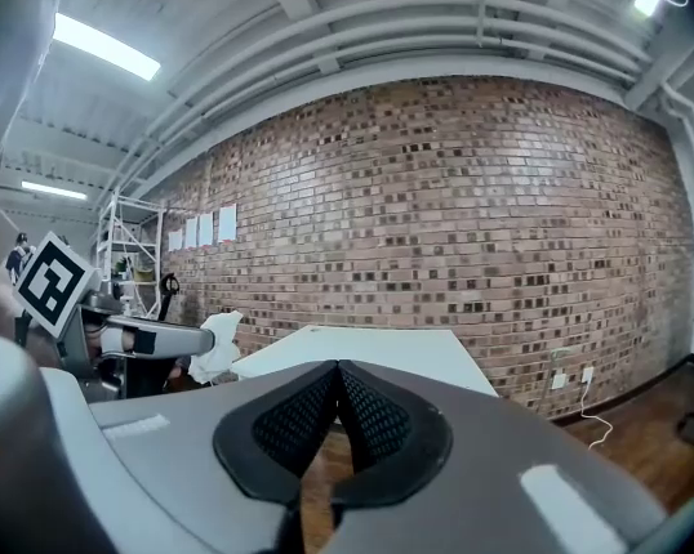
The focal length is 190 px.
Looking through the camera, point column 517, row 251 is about 82.4 cm away.
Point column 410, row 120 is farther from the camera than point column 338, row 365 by 85.1 cm.
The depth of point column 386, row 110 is 99.2 cm.
